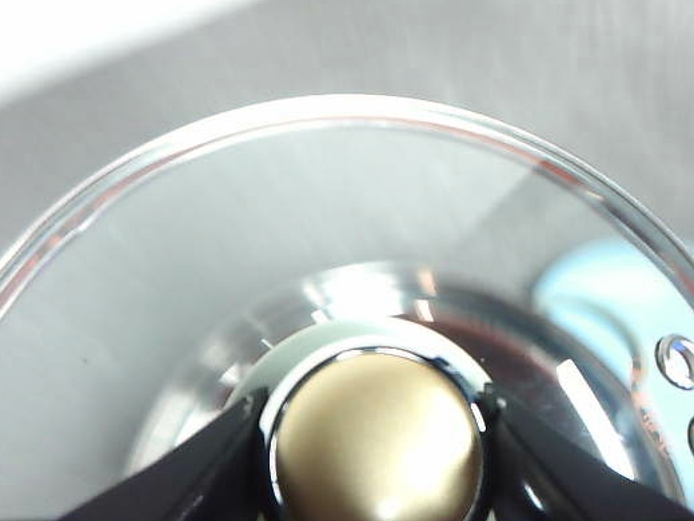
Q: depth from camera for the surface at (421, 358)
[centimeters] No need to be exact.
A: 11 centimeters
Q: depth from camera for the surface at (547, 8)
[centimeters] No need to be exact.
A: 66 centimeters
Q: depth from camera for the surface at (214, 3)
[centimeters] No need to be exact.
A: 68 centimeters
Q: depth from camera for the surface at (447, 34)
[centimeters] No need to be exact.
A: 65 centimeters
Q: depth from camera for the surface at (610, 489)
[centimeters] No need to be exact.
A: 8 centimeters
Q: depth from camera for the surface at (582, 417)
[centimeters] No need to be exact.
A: 17 centimeters
